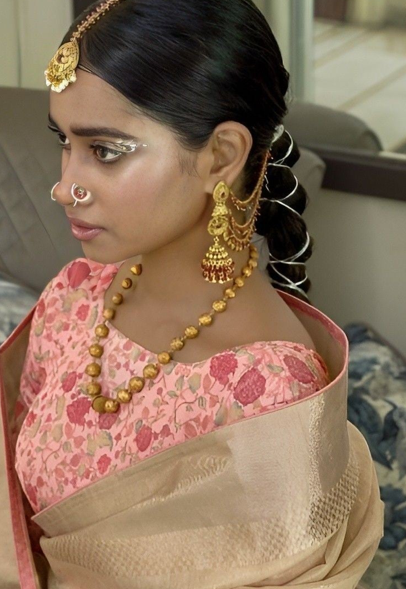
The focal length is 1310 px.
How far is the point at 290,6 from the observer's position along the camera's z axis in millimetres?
2259

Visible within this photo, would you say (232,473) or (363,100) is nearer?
(232,473)

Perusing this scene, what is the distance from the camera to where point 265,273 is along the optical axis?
5.21 ft

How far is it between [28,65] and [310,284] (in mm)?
1288

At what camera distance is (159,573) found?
1.24 meters

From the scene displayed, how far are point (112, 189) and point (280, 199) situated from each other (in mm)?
214

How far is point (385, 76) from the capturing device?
7.20ft

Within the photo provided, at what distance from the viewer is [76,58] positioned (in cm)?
127

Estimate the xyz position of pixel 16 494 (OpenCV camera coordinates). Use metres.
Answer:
(-0.21, 0.22, 1.43)

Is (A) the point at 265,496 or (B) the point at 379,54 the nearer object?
(A) the point at 265,496

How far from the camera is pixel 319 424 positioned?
1.21m

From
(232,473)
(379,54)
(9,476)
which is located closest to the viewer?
(232,473)

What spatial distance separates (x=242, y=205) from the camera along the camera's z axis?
4.38ft

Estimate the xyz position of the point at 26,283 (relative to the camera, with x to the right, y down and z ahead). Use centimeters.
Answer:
(-30, -2, 221)

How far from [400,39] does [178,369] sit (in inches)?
40.2

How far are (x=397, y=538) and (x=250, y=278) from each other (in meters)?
0.60

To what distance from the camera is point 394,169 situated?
7.29 feet

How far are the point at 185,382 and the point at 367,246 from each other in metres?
1.08

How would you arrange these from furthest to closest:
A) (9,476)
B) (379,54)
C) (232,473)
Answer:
(379,54), (9,476), (232,473)

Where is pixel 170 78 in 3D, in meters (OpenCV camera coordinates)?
(-0.03, -0.20, 1.24)

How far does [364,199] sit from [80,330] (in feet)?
3.15

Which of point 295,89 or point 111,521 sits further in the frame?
point 295,89

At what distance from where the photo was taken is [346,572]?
1260mm
